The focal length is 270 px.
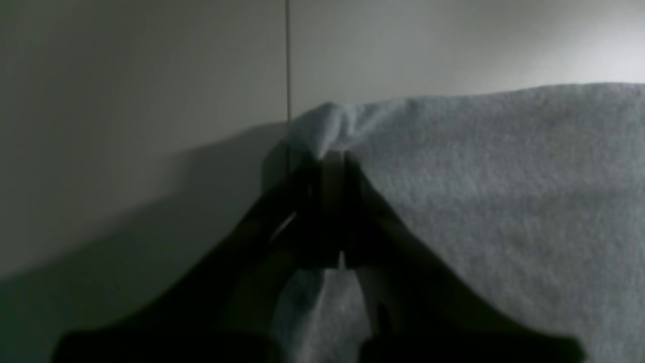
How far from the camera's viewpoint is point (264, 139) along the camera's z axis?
0.11 meters

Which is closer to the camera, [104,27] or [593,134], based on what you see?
[104,27]

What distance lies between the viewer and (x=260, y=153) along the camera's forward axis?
11.2 centimetres

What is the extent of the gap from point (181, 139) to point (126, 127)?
0.064 ft

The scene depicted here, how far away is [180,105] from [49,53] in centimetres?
4.8

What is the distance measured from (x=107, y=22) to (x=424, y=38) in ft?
0.42

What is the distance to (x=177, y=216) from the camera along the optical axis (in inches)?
4.21

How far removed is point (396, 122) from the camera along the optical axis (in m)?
0.12

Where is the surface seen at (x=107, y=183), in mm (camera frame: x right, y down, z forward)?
(-83, 0, 102)

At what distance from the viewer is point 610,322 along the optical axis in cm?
14.7

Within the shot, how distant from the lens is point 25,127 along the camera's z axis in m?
0.10

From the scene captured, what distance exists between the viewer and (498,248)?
0.13 meters

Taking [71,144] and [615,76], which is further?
[615,76]

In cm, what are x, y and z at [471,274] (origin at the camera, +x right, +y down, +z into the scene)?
(6.9, 4.3, 13.1)

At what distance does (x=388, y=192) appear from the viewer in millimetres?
124

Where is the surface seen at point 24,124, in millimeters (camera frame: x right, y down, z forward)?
(-109, -22, 96)

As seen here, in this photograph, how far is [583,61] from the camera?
0.466ft

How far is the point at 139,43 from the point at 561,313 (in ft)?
0.76

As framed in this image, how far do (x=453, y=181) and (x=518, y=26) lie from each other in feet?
0.28

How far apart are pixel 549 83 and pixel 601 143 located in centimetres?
4.6

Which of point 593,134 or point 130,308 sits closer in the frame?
point 130,308
